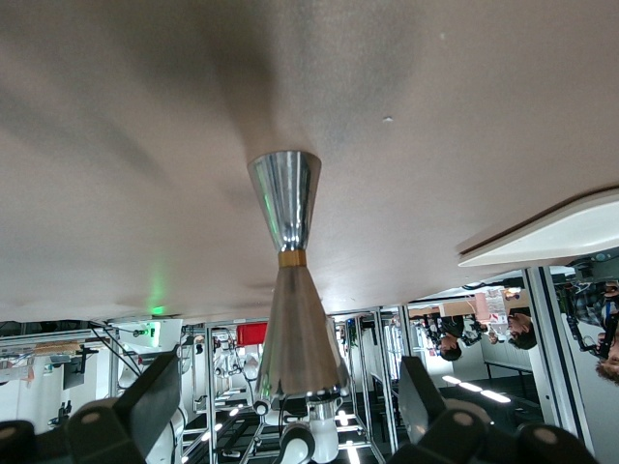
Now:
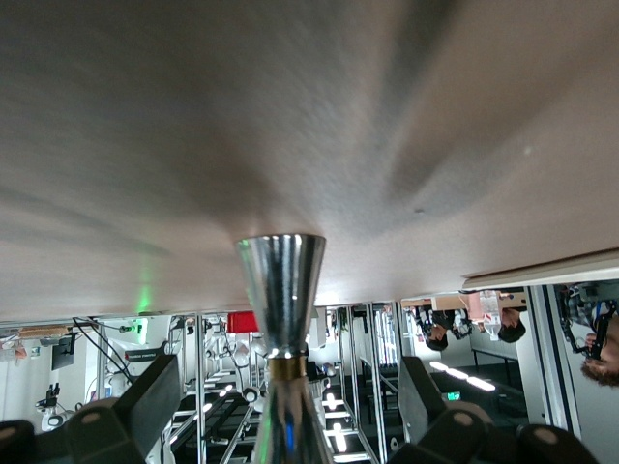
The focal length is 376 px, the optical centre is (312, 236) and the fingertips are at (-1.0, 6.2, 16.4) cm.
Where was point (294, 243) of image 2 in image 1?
[296, 157]
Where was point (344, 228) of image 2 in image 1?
[334, 146]
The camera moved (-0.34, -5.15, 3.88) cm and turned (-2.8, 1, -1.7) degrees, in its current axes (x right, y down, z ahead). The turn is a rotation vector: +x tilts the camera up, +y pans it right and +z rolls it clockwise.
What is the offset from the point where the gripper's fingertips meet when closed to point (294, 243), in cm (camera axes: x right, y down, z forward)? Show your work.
In image 1: (296, 157)
Lens distortion: small
Corrected for the turn = (296, 157) rotated by (2.8, -1, 1.7) degrees = (292, 137)
Disparity in y = 137 - 243 = -106 px
Pixels from centre = 137 - 236 = -99 px
Depth = (focal length × move down - pixels from centre × move ahead) / disparity = (376 × (-5.15) - (-99) × 3.88) / (-106) = (-1936.4 - (-384.12)) / (-106) = -1552.28 / (-106) = 14.6 cm
Right of the camera = (x - centre x) × depth / focal length = (294 - 312) × 14.6 / 376 = -0.7 cm
Down from the camera = (y - centre y) × depth / focal length = (243 - 236) × 14.6 / 376 = 0.3 cm
From the fingertips = (right, down, depth) - fingertips = (-0.7, 0.3, 14.6) - (-1.0, 6.2, 16.4) = (0.3, -5.9, -1.8) cm
Would closing now pinch that exact spot? no
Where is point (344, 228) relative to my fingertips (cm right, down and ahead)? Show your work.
In image 1: (334, 146)
Lens distortion: small
Corrected for the turn = (334, 146) rotated by (2.8, -1, 1.7) degrees = (331, 127)
Disparity in y = 127 - 228 = -101 px
Pixels from centre = 127 - 236 = -109 px
Depth = (focal length × move down - pixels from centre × move ahead) / disparity = (376 × (-5.15) - (-109) × 3.88) / (-101) = (-1936.4 - (-422.92)) / (-101) = -1513.48 / (-101) = 15.0 cm
Right of the camera = (x - centre x) × depth / focal length = (344 - 312) × 15.0 / 376 = 1.3 cm
Down from the camera = (y - centre y) × depth / focal length = (228 - 236) × 15.0 / 376 = -0.3 cm
From the fingertips = (right, down, depth) - fingertips = (1.3, -0.3, 15.0) - (-1.0, 6.2, 16.4) = (2.3, -6.5, -1.4) cm
Would closing now pinch that exact spot? no
